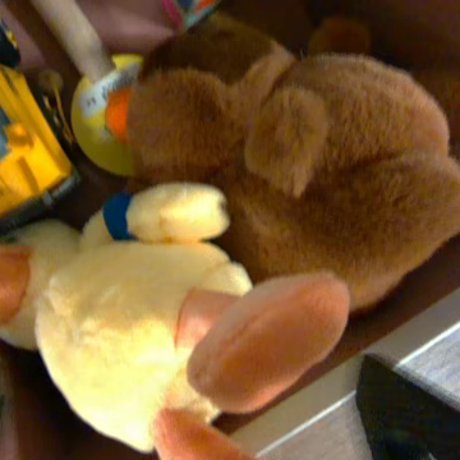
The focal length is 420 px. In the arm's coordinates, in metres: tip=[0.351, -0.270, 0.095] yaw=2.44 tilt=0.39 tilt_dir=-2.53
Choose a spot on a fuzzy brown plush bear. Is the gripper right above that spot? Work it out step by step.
Fuzzy brown plush bear: pixel (313, 134)
Going straight down, the gripper lands at: (174, 353)
Gap right in the picture ≈ 0.035 m
Gap up in the picture ≈ 0.057 m
Picture right, in the arm's axes = (cos(yaw), sin(yaw)) = (cos(2.44), sin(2.44)) = (-0.764, 0.645)
Picture up, in the arm's axes = (-sin(yaw), cos(yaw)) = (-0.645, -0.764)
Move = gap right × picture right + gap up × picture up = 0.035 × (-0.764, 0.645) + 0.057 × (-0.645, -0.764) = (-0.064, -0.021) m
Target = tip + move = (0.351, -0.270) + (-0.064, -0.021) = (0.287, -0.291) m
Length of the move = √((-0.064)² + (-0.021)²) = 0.067 m
Lined up (within 0.02 m)? 0.067 ≥ 0.02, so no
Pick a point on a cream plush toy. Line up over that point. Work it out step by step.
Cream plush toy: pixel (171, 349)
Going straight down, the gripper lands at: (174, 353)
Gap right in the picture ≈ -0.001 m
Gap up in the picture ≈ 0.001 m
Picture right, in the arm's axes = (cos(yaw), sin(yaw)) = (cos(2.44), sin(2.44)) = (-0.764, 0.645)
Picture up, in the arm's axes = (-sin(yaw), cos(yaw)) = (-0.645, -0.764)
Move = gap right × picture right + gap up × picture up = -0.001 × (-0.764, 0.645) + 0.001 × (-0.645, -0.764) = (0.000, -0.001) m
Target = tip + move = (0.351, -0.270) + (0.000, -0.001) = (0.351, -0.271) m
Length of the move = √(0.000² + (-0.001)²) = 0.001 m
Lined up before moving (within 0.02 m)? 0.001 < 0.02, so yes
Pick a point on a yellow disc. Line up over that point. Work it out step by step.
Yellow disc: pixel (106, 151)
Going straight down, the gripper lands at: (174, 353)
Gap right in the picture ≈ -0.023 m
Gap up in the picture ≈ 0.059 m
Picture right, in the arm's axes = (cos(yaw), sin(yaw)) = (cos(2.44), sin(2.44)) = (-0.764, 0.645)
Picture up, in the arm's axes = (-sin(yaw), cos(yaw)) = (-0.645, -0.764)
Move = gap right × picture right + gap up × picture up = -0.023 × (-0.764, 0.645) + 0.059 × (-0.645, -0.764) = (-0.020, -0.060) m
Target = tip + move = (0.351, -0.270) + (-0.020, -0.060) = (0.331, -0.330) m
Length of the move = √((-0.020)² + (-0.060)²) = 0.063 m
Lined up before moving (within 0.02 m)? 0.063 ≥ 0.02, so no
